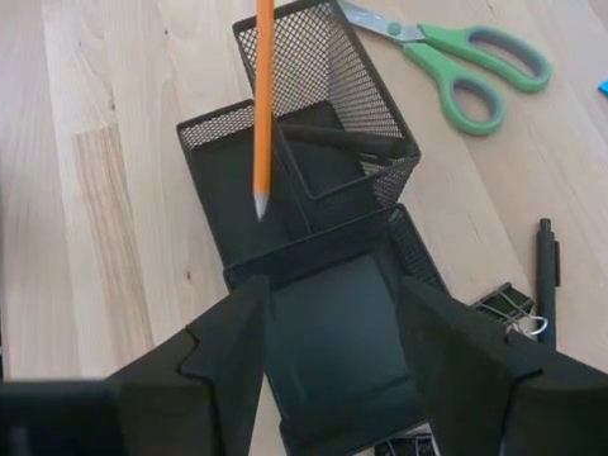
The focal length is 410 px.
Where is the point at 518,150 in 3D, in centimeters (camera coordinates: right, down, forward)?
(14.9, -5.4, 28.4)

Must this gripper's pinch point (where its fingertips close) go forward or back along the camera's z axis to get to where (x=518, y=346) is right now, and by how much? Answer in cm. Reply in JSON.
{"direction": "back", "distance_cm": 4.2}

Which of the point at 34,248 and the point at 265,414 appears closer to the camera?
the point at 265,414

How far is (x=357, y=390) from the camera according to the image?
0.238 m

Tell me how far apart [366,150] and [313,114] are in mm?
103

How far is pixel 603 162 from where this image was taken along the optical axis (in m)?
0.279

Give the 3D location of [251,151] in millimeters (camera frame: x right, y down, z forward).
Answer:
(-37, -53, 287)

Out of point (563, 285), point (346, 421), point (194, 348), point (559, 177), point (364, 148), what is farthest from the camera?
point (559, 177)

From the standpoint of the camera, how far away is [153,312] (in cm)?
26.1

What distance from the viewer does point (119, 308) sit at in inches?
10.36

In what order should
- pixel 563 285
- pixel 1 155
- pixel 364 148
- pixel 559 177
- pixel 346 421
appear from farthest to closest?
1. pixel 1 155
2. pixel 559 177
3. pixel 563 285
4. pixel 346 421
5. pixel 364 148

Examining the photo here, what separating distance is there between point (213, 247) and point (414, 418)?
0.524ft

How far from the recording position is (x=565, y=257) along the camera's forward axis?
0.852 ft

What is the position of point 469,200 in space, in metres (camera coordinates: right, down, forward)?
(0.111, -0.018, 0.275)

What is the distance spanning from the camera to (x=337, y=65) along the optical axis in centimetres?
23.2

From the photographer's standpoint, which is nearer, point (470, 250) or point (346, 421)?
point (346, 421)

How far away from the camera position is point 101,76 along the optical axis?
1.046ft

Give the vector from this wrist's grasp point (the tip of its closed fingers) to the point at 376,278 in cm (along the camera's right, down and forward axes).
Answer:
(3.5, 1.3, 14.9)

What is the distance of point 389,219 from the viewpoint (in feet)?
0.788

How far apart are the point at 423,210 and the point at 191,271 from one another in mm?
158

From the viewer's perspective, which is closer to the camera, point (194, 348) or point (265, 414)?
point (194, 348)

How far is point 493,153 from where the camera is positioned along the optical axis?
28.4 centimetres

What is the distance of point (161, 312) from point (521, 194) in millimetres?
249

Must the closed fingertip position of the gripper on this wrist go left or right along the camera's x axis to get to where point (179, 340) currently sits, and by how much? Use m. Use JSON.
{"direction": "left", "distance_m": 0.031}

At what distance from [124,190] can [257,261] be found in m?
0.126

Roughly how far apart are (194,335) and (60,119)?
0.308 metres

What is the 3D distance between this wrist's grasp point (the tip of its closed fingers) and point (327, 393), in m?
0.151
